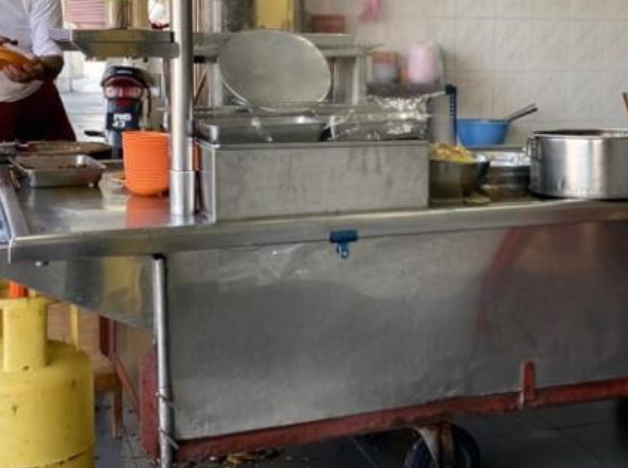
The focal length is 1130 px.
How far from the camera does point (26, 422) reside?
2.93 metres

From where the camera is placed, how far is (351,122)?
9.67ft

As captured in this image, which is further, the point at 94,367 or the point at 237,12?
the point at 237,12

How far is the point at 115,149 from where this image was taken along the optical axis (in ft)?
14.4

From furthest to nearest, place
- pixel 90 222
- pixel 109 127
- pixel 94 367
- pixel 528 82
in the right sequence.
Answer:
pixel 528 82 → pixel 109 127 → pixel 94 367 → pixel 90 222

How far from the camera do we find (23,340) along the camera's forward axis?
295 cm

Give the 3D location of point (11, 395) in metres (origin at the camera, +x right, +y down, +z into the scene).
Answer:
(-0.74, 0.39, 2.92)

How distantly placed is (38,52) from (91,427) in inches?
65.1

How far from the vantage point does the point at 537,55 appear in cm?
677

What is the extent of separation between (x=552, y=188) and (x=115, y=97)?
3167 millimetres

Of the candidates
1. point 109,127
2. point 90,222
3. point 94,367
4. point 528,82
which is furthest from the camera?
point 528,82

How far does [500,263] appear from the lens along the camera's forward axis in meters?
3.03

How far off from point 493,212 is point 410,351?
0.43m

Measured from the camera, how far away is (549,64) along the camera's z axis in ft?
22.3

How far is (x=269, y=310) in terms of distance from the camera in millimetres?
2894

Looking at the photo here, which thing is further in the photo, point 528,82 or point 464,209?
point 528,82

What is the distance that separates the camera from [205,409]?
2.89 meters

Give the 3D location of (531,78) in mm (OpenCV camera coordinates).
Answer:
(1329, -953, 6789)

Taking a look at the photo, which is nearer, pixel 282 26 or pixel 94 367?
pixel 94 367

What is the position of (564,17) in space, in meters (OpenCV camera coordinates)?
(1.53, -1.33, 6.76)

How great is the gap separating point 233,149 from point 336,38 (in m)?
1.39

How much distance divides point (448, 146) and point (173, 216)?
95 cm

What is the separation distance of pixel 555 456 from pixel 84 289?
1.73 metres
